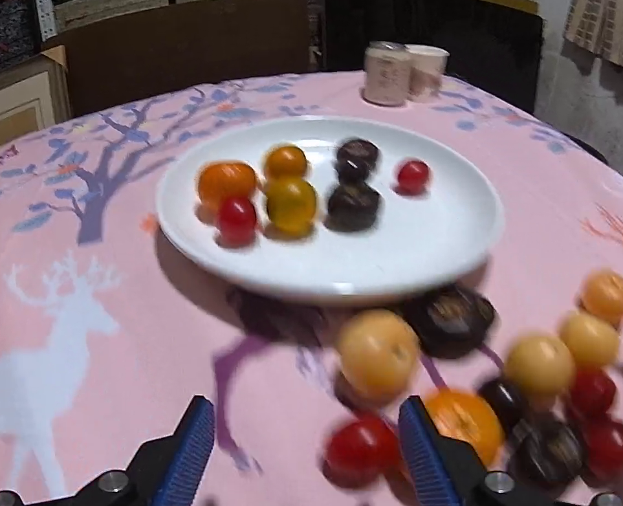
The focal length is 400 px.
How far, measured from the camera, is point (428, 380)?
19.7cm

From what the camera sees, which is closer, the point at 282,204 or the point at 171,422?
the point at 171,422

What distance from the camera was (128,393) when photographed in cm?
18.4

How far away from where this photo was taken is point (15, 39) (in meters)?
0.958

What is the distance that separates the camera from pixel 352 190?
284mm

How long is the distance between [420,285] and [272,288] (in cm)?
7.6

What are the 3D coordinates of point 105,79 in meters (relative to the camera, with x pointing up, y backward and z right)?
(0.598, -1.105, -0.667)

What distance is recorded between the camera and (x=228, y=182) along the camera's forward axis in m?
0.273

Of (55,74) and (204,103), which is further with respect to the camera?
(55,74)

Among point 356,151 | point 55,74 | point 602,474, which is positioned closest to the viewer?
point 602,474

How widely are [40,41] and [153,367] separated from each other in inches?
55.28

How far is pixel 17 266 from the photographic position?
0.260 m

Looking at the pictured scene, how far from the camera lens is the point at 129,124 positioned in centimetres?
50.3

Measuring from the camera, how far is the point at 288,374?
198 mm

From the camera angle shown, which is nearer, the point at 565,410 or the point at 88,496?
the point at 88,496

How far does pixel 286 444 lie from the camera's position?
16.7cm

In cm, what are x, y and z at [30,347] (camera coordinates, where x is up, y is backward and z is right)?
(-5.3, -20.0, -17.7)

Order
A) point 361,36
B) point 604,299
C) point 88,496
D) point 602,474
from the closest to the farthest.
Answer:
point 88,496 < point 602,474 < point 604,299 < point 361,36

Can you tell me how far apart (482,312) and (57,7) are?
1.489 m

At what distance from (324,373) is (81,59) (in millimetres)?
1341

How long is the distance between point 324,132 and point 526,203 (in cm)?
21.3

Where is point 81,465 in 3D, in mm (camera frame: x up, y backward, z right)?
(-98, -147, -111)

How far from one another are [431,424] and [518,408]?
0.095 m
